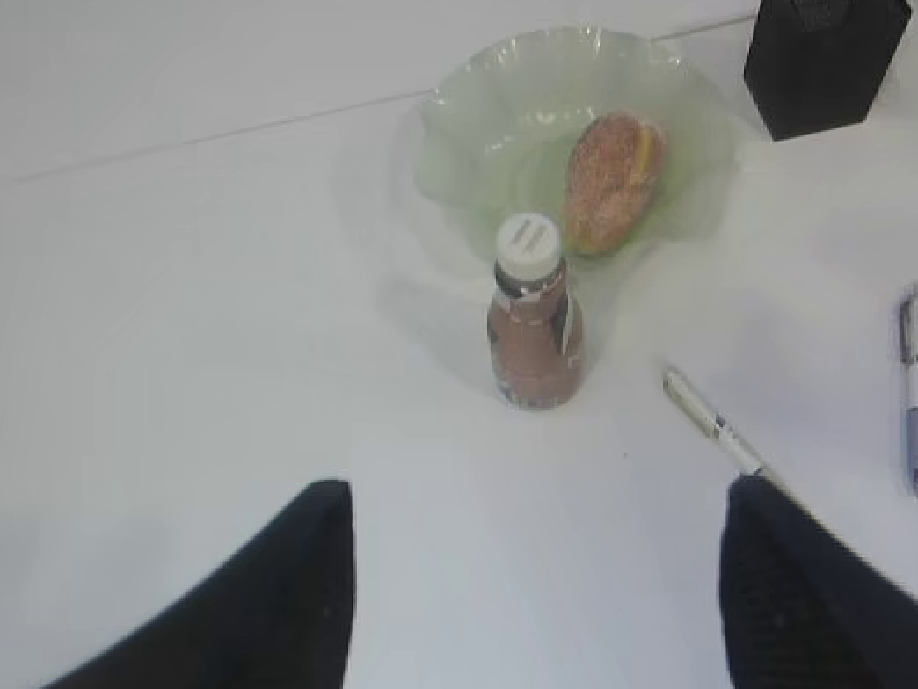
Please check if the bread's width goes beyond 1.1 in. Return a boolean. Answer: true
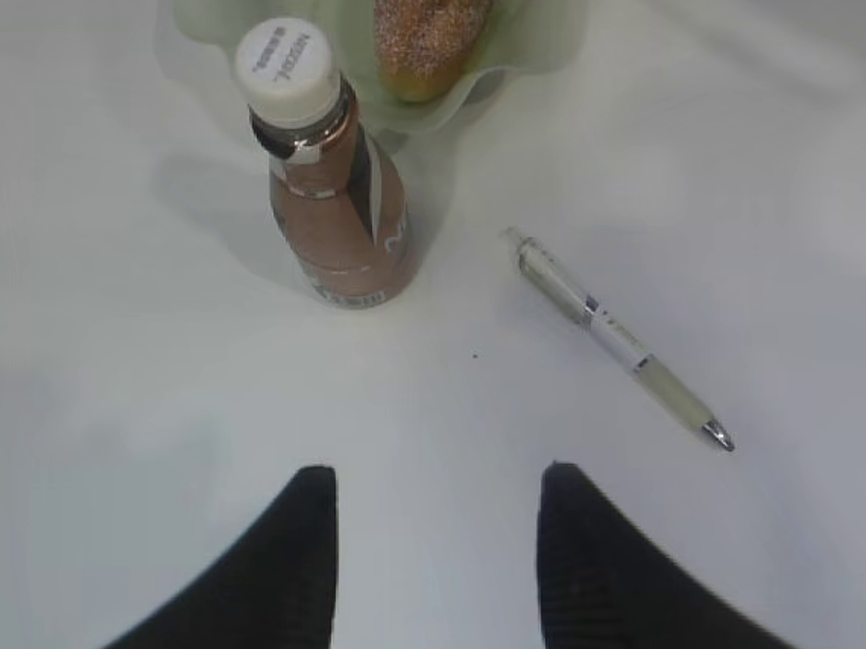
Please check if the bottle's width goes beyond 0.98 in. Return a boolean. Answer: true
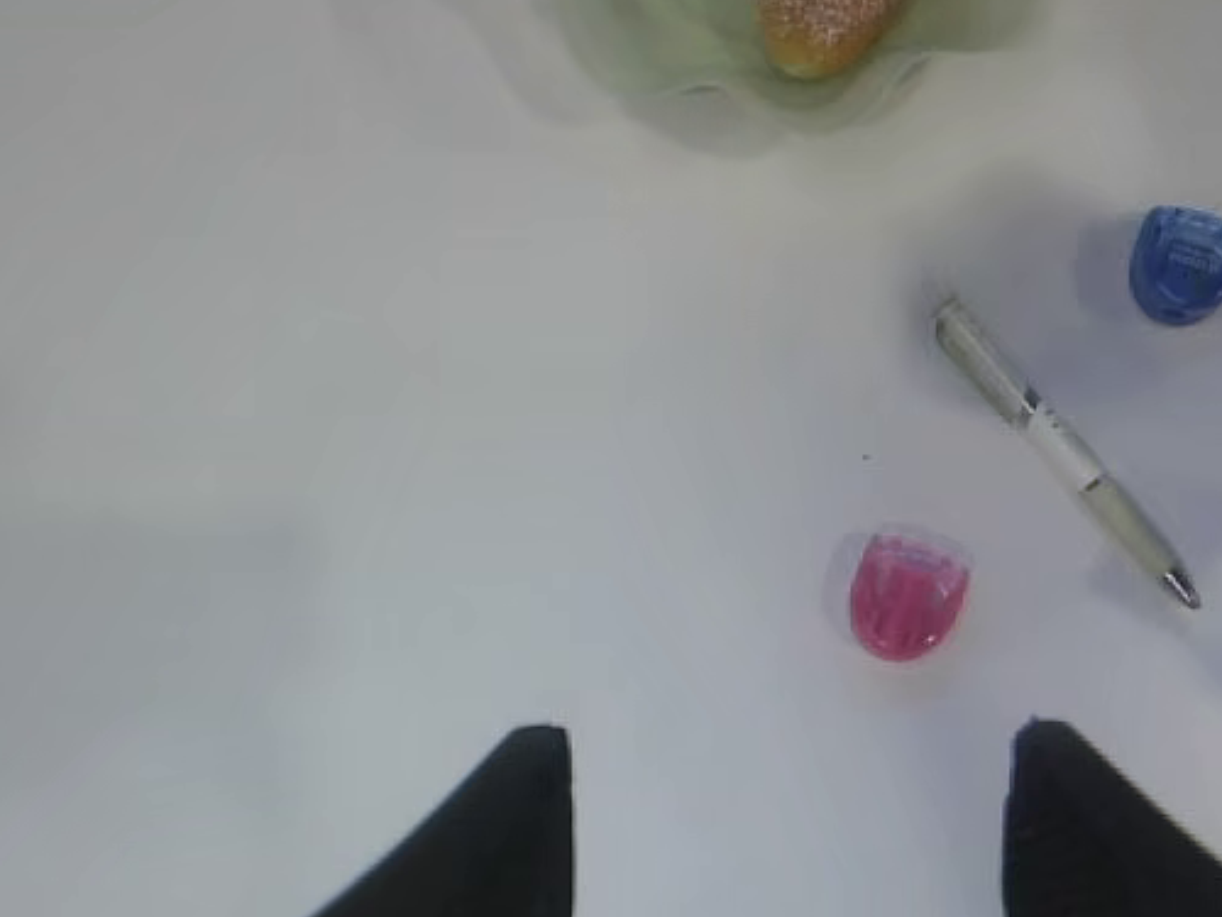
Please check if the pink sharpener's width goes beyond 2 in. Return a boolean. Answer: false
